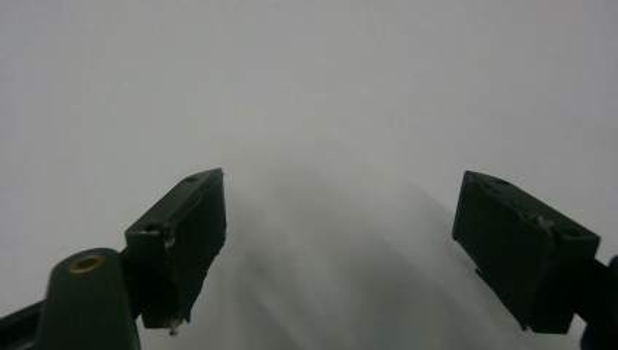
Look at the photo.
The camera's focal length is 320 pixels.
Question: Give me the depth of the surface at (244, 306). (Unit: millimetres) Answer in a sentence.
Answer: Measured from the camera, the surface at (244, 306) is 118 mm away.

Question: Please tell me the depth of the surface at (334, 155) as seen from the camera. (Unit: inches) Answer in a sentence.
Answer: Looking through the camera, the surface at (334, 155) is about 6.3 in away.

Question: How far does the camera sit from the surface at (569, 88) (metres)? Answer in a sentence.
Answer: The camera is separated from the surface at (569, 88) by 0.202 m.

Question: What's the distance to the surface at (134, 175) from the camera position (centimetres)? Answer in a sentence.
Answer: The surface at (134, 175) is at a depth of 14.6 cm.

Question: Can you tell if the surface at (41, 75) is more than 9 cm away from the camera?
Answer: Yes

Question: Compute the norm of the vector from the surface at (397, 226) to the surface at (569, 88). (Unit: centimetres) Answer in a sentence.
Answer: A straight line from the surface at (397, 226) to the surface at (569, 88) would be 16.3 cm long.

